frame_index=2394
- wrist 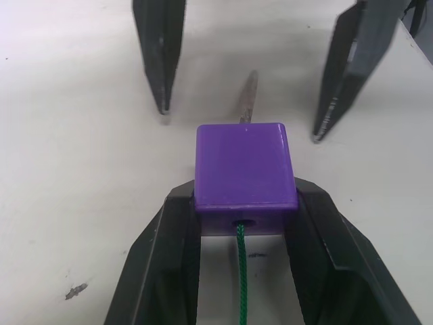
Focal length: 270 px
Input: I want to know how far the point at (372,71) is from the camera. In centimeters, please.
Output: About 9.4 centimeters
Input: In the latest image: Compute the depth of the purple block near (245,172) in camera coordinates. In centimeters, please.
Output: About 7.8 centimeters
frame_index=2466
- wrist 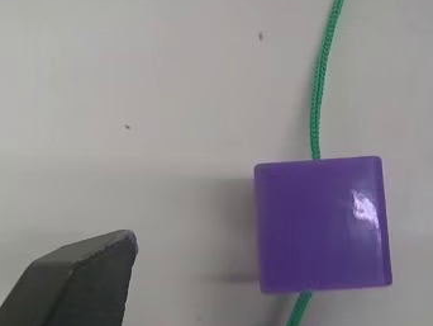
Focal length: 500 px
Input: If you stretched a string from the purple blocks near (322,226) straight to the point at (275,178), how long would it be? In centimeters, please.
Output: About 1.4 centimeters
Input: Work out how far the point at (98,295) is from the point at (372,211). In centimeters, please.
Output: About 5.5 centimeters
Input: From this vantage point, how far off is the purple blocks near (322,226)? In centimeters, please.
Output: About 9.8 centimeters
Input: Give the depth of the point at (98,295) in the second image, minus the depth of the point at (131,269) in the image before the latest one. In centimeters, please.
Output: 2.1 centimeters
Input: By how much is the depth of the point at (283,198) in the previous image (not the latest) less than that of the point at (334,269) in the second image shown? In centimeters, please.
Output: 2.2 centimeters
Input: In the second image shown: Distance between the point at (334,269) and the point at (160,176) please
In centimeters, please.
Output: About 5.3 centimeters
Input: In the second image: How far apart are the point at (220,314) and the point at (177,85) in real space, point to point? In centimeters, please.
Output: About 6.0 centimeters
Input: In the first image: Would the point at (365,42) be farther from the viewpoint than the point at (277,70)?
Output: No
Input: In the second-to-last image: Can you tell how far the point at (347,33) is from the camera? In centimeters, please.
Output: About 9.2 centimeters
